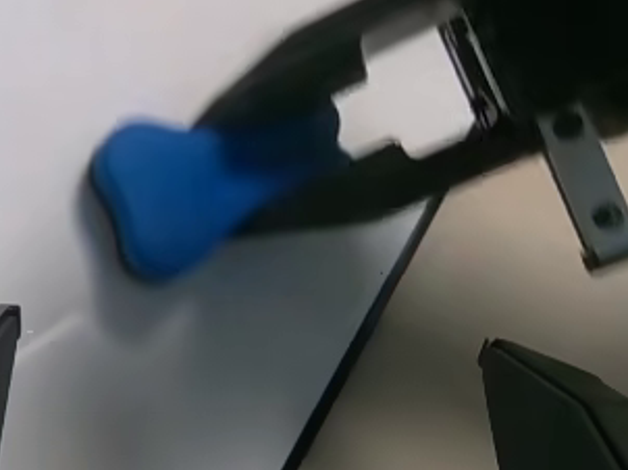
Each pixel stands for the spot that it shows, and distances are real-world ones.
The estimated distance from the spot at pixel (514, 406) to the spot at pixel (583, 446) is 0.7 inches.
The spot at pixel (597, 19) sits 7.8 inches from the camera.
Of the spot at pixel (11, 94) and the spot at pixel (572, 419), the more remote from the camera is the spot at pixel (11, 94).
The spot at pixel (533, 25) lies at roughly 7.9 inches from the camera.
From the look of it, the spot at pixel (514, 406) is 4.6 inches from the camera.
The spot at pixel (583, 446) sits 3.9 inches from the camera.
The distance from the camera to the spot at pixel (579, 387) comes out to 4.2 inches.
